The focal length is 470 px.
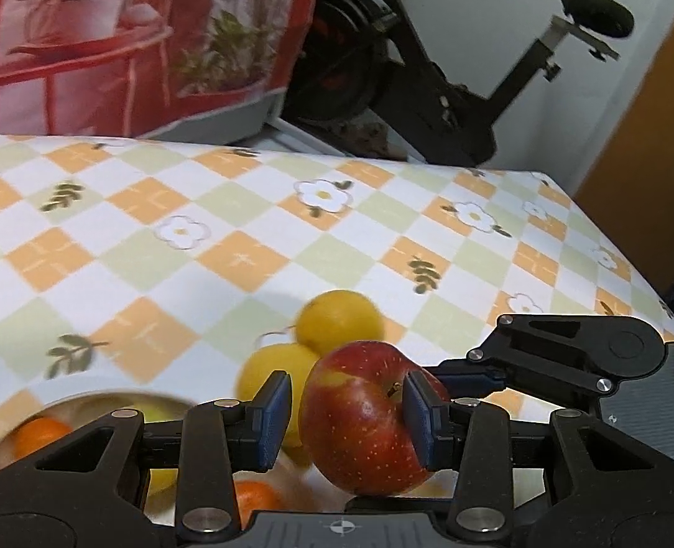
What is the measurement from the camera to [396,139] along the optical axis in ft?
4.812

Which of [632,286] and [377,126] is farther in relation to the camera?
[377,126]

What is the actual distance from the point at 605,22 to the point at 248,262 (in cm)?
104.1

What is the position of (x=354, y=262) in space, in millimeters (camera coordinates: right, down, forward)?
(15, -10, 398)

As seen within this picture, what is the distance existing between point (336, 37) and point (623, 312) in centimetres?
113.9

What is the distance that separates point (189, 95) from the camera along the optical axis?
3.310 feet

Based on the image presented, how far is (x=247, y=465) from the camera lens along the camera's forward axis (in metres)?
0.102

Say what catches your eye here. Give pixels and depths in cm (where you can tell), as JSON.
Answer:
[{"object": "exercise bike", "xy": [423, 62]}, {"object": "apple", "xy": [362, 425], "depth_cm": 15.2}]

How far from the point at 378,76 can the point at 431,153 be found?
28.1cm

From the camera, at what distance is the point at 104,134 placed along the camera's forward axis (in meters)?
0.838

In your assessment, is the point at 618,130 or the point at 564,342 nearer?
the point at 564,342

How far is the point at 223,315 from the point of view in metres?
0.319

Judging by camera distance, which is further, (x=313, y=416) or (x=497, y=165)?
(x=497, y=165)

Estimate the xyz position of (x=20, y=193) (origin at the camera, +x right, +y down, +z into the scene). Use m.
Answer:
(-0.283, -0.072, 0.343)

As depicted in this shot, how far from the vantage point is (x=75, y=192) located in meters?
0.364

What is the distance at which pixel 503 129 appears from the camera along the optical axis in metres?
1.422

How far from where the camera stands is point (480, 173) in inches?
24.25
